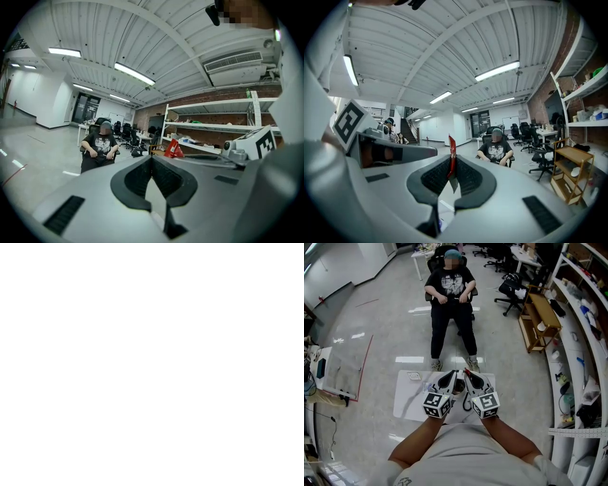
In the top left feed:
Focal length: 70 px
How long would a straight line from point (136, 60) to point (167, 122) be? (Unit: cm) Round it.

Roughly 192 centimeters.

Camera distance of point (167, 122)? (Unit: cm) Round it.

Roughly 187 centimeters.

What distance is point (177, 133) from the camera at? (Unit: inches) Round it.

Roughly 76 inches.

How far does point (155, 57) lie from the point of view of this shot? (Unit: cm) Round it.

Roughly 140 centimeters.

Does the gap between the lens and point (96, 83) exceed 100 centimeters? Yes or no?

Yes.

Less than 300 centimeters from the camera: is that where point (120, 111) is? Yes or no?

No.

